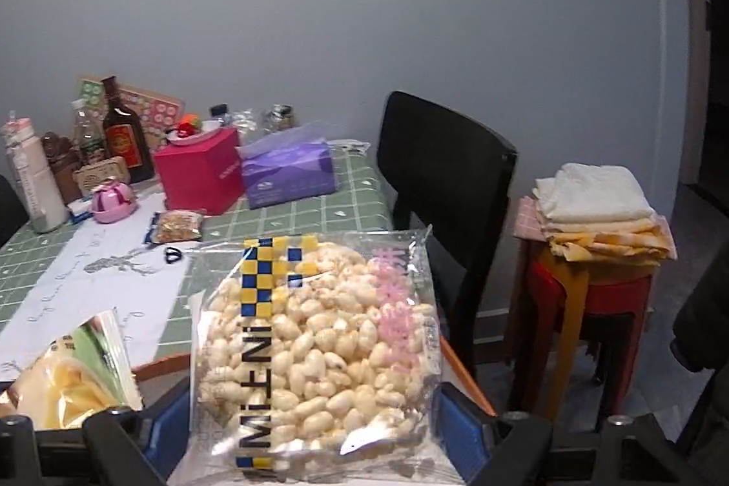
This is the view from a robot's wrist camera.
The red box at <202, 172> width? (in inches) It measures about 5.5 in.
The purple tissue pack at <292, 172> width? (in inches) It measures about 3.5 in.
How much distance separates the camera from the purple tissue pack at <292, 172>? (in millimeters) 768 mm.
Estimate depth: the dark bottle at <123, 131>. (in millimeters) The camera is 988 mm from the dark bottle at <123, 131>.
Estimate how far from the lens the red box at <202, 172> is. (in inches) I'd say 30.2 in.
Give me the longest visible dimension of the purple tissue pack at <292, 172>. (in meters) My estimate is 0.147 m.
